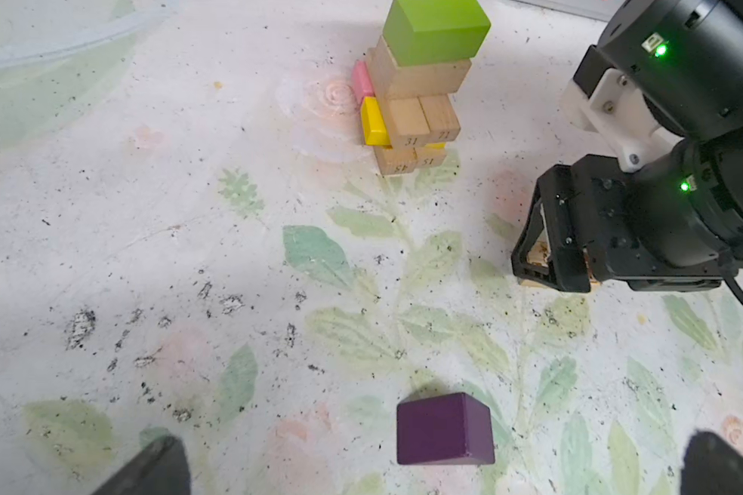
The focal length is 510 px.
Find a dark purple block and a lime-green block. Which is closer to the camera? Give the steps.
Dark purple block: at (444, 428), depth: about 27.0 cm
Lime-green block: at (434, 29), depth: about 31.2 cm
Depths: 27.0 < 31.2
Answer: dark purple block
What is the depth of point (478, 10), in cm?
33.6
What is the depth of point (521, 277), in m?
0.344
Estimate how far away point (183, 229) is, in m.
0.298
